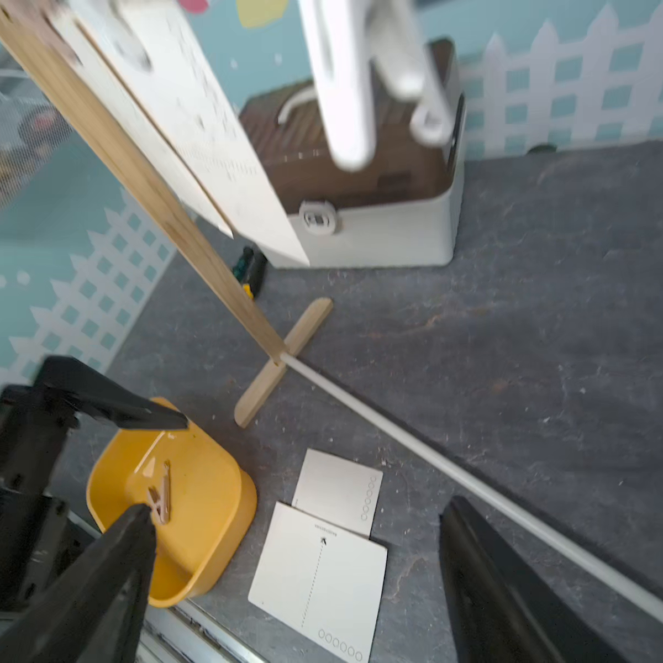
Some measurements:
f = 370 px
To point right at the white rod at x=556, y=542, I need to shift 0.229 m right and 0.218 m down.
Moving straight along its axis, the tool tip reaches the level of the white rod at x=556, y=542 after 0.149 m.
